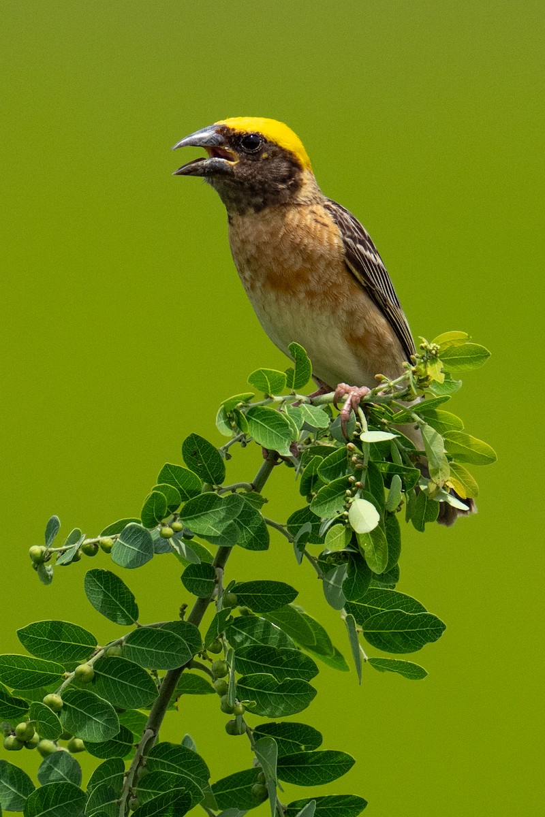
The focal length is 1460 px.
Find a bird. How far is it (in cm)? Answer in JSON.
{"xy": [304, 260], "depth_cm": 43.3}
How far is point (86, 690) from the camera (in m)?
0.282
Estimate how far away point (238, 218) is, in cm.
44.2
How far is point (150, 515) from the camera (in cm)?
29.0
